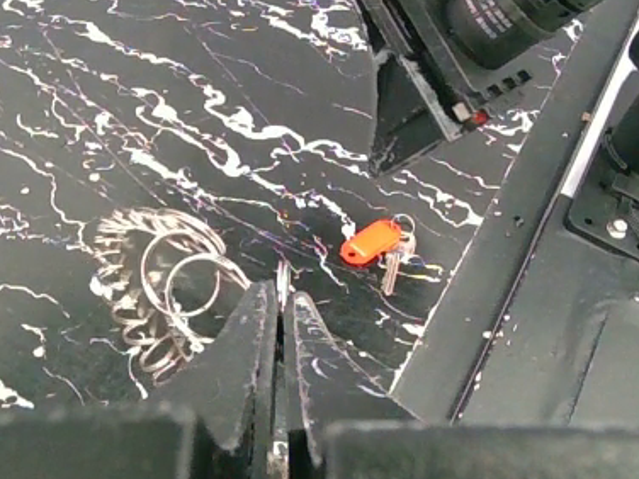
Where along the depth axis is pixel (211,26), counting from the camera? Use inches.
It's 22.6 inches away.

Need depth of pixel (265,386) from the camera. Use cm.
Approximately 8.8 centimeters.

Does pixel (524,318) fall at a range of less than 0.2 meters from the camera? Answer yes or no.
No

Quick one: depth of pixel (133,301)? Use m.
0.427 meters or so.

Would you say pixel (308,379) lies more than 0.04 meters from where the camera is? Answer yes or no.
Yes

